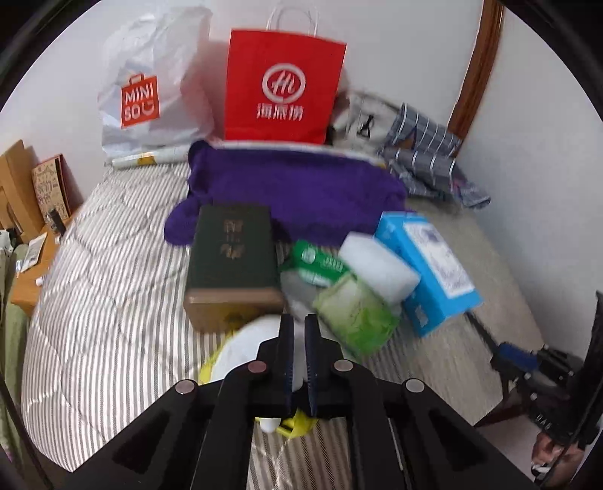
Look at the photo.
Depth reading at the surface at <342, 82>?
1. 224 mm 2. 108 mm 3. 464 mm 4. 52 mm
3.
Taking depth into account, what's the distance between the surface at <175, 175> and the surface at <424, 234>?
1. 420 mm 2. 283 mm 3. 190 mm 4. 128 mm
1.
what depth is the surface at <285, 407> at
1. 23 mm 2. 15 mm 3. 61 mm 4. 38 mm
3.
